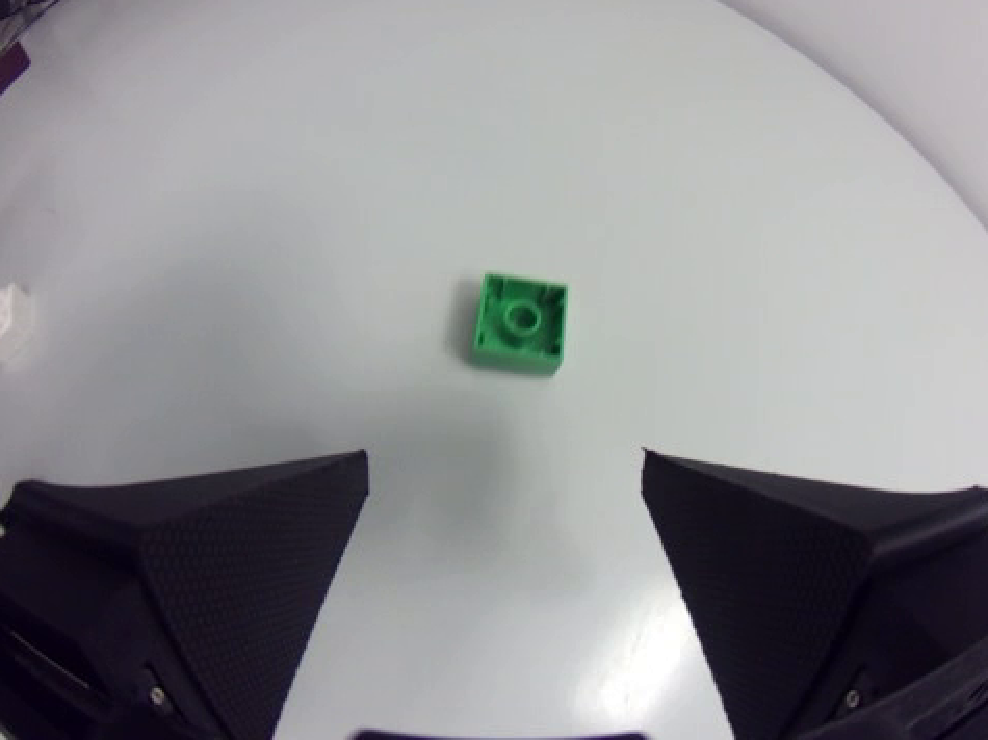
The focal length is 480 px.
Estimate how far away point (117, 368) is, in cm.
16.1
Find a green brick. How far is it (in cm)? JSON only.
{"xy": [523, 304], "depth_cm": 17.4}
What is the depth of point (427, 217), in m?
0.206
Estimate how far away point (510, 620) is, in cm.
14.8
